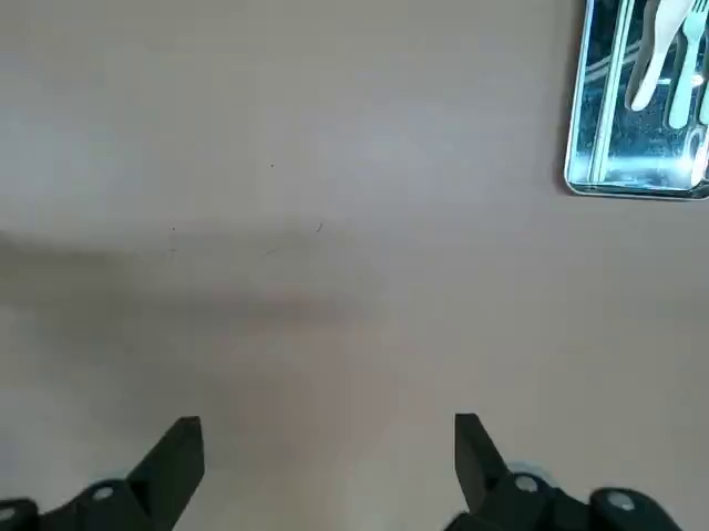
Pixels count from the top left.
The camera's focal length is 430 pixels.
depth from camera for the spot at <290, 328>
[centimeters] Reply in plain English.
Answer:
Looking through the camera, the spot at <290, 328> is about 58.8 centimeters away.
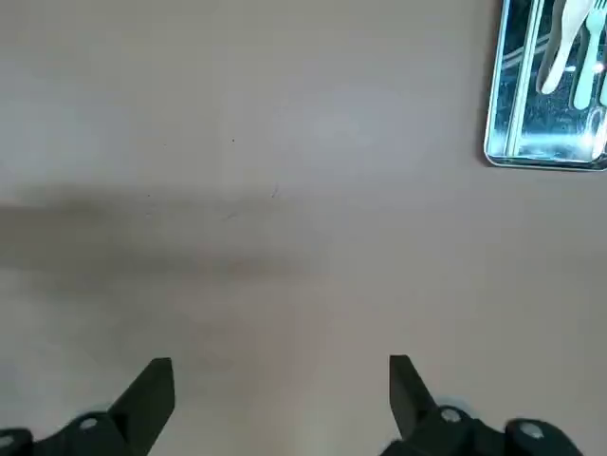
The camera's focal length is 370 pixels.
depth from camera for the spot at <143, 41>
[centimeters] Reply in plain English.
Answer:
Looking through the camera, the spot at <143, 41> is about 52.1 centimeters away.
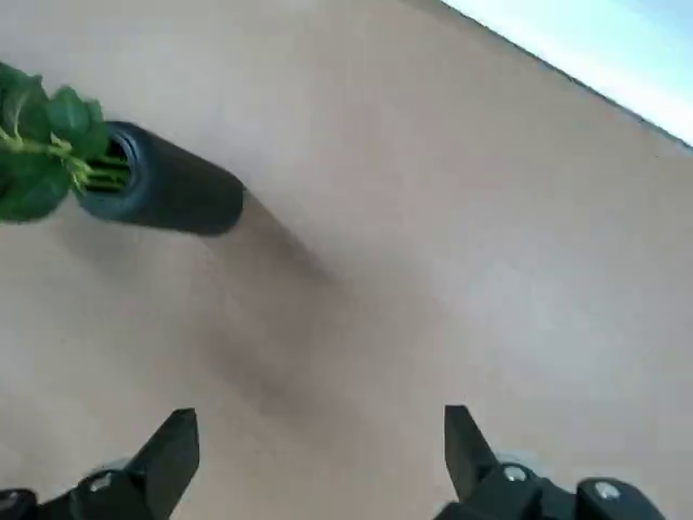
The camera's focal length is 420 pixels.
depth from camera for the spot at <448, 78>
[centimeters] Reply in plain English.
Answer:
Looking through the camera, the spot at <448, 78> is about 50.4 centimeters away.
